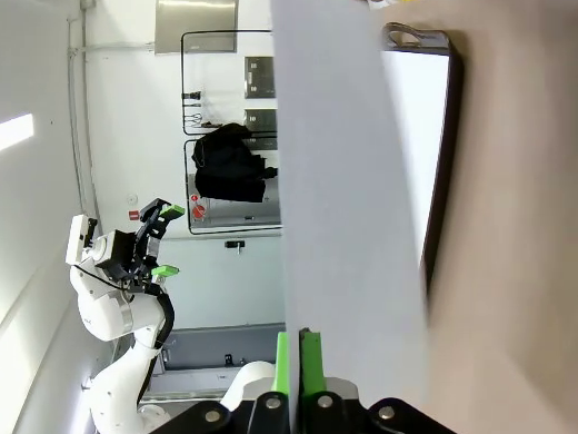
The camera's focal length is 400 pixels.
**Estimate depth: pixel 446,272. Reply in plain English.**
Pixel 446,272 sits about 0.45 meters away.

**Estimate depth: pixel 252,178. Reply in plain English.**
Somewhere near 4.01 meters.

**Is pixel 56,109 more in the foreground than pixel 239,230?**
Yes

